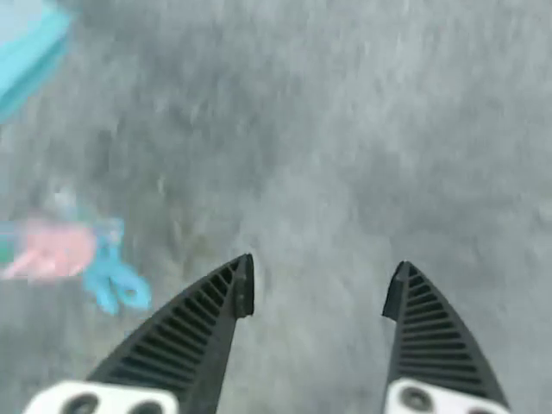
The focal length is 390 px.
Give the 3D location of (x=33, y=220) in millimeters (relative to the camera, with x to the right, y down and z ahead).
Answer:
(-159, 8, 247)

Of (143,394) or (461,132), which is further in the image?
(461,132)

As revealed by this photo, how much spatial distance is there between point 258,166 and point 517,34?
210 millimetres

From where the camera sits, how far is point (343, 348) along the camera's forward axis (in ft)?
0.892

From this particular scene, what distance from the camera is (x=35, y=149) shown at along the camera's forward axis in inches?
9.71

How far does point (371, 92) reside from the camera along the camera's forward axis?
0.884 feet

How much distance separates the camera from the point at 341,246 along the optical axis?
10.54 inches

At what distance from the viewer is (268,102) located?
0.262 meters

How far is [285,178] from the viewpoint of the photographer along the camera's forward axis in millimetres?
263

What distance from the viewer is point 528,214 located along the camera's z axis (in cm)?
28.4

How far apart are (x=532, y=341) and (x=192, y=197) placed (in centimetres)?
26.7

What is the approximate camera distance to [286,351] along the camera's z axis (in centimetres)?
26.7

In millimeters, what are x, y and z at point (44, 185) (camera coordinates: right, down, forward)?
(-152, -14, 247)

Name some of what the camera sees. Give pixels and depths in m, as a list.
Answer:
- grey bench (345,129): 0.268 m

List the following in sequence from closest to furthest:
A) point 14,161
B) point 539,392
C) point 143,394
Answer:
point 143,394
point 14,161
point 539,392

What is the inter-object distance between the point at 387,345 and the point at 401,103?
0.170 meters

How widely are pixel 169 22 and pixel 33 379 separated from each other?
24.7 cm

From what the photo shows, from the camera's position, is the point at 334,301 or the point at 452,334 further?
the point at 334,301
